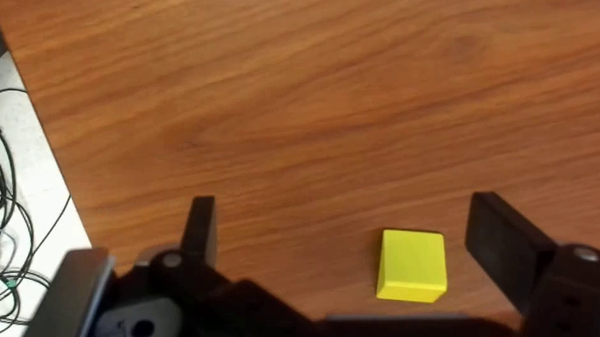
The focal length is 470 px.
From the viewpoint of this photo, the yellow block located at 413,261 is 25 cm away.
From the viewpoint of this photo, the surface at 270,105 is 24 cm away.
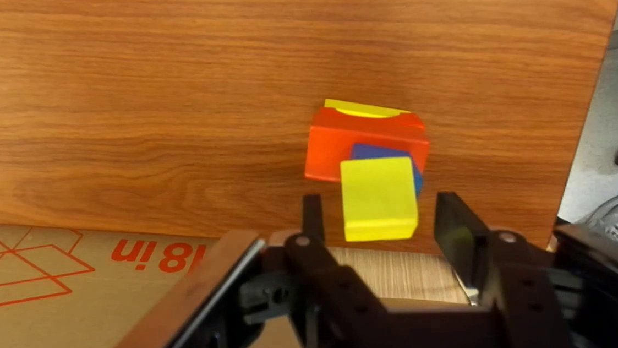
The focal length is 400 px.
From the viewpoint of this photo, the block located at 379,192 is 17 cm away.
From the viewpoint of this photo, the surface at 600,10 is 26 cm away.
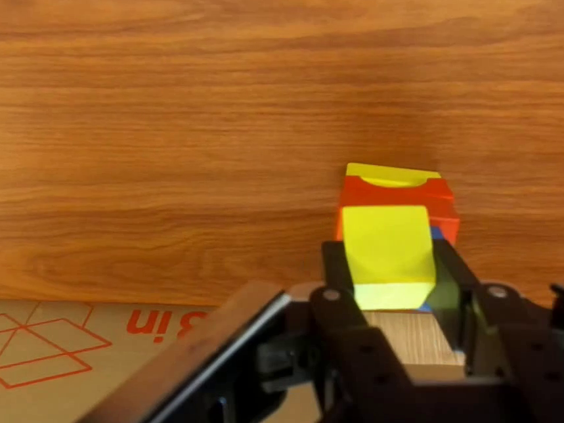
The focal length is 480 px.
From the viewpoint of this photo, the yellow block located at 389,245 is 17 cm away.
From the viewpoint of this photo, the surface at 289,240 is 36 cm away.
